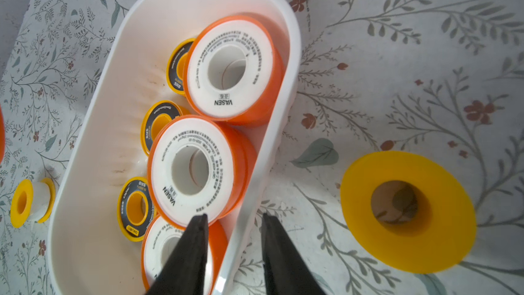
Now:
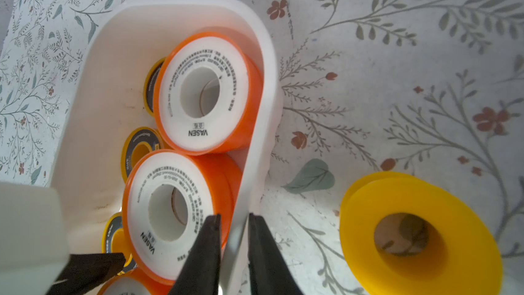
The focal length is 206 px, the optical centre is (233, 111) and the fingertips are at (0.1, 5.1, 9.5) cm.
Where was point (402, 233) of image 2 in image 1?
[395, 205]
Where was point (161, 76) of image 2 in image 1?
[190, 53]
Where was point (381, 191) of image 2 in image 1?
[380, 162]
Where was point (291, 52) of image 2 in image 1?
[307, 42]
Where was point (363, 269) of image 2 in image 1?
[359, 227]
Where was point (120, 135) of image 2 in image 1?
[142, 106]
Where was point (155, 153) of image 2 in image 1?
[181, 119]
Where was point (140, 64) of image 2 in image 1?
[167, 43]
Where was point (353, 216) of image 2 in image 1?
[354, 182]
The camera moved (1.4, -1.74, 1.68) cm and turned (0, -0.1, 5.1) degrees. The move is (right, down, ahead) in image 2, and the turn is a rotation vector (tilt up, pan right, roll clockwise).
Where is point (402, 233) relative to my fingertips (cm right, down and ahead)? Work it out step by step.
Match in image 1: (395, 205)
Lens distortion: small
With the camera's turn undone = (395, 205) rotated by (0, 0.1, -5.1) degrees = (403, 190)
Shift in y = 190 - 233 = -43 px
Pixels from centre = 190 - 111 = 79 px
Depth = (focal length * move down - pixels from centre * move ahead) / shift = (206 * (-1.74) - 79 * 1.68) / (-43) = (-358.44 - 132.72) / (-43) = -491.16 / (-43) = 11.4 cm
Right of the camera: about 9.4 cm
Down from the camera: about 6.3 cm
Offset = (right, down, depth) - fingertips = (9.4, 6.3, 11.4) - (0.1, 5.1, 9.5) = (9.3, 1.2, 1.9) cm
Between the fingers? no
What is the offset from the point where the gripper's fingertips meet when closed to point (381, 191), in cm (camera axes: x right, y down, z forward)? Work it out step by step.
Match in image 1: (380, 162)
Lens distortion: small
With the camera's turn undone = (380, 162) rotated by (0, 0.1, -5.1) degrees = (385, 149)
Shift in y = 149 - 191 = -42 px
Pixels from centre = 149 - 111 = 38 px
Depth = (focal length * move down - pixels from centre * move ahead) / shift = (206 * (-1.74) - 38 * 1.68) / (-42) = (-358.44 - 63.84) / (-42) = -422.28 / (-42) = 10.1 cm
Right of the camera: about 7.3 cm
Down from the camera: about 3.7 cm
Offset = (right, down, depth) - fingertips = (7.3, 3.7, 10.1) - (0.1, 5.1, 9.5) = (7.2, -1.4, 0.6) cm
Between the fingers? no
